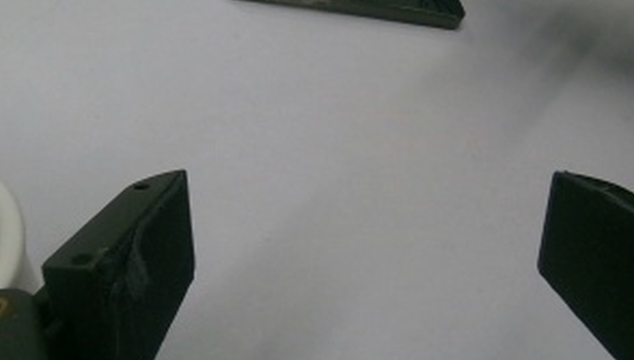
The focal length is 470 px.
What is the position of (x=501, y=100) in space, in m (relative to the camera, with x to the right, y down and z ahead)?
(0.112, -0.048, 0.285)

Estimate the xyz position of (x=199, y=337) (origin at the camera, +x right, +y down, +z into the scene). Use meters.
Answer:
(-0.040, 0.054, 0.159)

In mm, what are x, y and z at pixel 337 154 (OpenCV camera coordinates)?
(10, -12, 227)

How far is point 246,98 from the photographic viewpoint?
237mm

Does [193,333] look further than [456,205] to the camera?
No

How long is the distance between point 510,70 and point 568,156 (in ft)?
0.240

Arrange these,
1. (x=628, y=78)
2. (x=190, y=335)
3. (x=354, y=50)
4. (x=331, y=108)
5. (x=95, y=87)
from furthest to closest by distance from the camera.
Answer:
1. (x=628, y=78)
2. (x=354, y=50)
3. (x=331, y=108)
4. (x=95, y=87)
5. (x=190, y=335)

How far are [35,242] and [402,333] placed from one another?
0.139 m

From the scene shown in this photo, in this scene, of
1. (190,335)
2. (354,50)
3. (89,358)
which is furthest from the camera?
(354,50)

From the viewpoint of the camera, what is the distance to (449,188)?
0.230 meters

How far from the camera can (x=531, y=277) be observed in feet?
0.679

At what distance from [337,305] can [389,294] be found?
0.90 inches

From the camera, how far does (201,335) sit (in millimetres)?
160

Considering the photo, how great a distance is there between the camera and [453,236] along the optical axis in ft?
0.695

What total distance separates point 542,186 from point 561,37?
16.3 cm

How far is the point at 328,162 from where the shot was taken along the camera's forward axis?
0.222 meters

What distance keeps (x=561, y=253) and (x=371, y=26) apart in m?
0.234

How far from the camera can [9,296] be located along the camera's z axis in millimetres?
65

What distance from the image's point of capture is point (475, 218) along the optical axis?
22.1 centimetres

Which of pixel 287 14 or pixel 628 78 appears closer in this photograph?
pixel 287 14

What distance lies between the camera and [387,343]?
173mm

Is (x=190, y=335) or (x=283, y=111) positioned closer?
(x=190, y=335)
